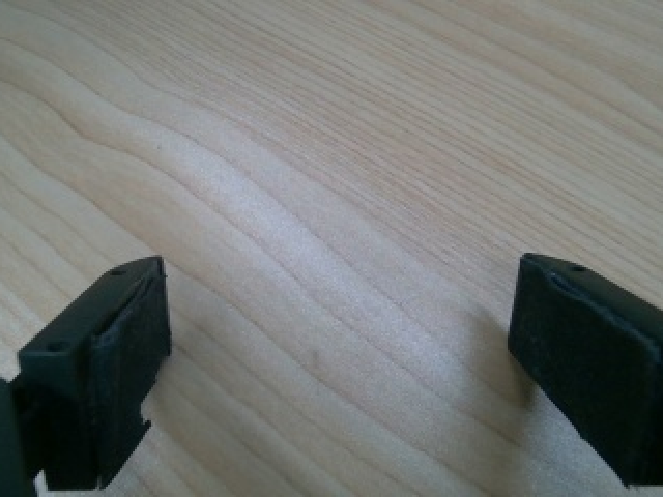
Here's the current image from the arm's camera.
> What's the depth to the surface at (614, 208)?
Around 5 inches.
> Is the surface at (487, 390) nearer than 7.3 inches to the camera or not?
Yes.
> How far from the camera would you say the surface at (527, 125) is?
Around 6 inches.
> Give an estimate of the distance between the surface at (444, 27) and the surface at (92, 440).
Around 6 inches.
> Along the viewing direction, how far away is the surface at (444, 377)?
Around 4 inches.
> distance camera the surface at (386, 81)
Around 6 inches.
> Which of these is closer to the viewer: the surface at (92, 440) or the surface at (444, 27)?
The surface at (92, 440).
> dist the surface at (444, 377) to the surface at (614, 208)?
Around 3 inches.
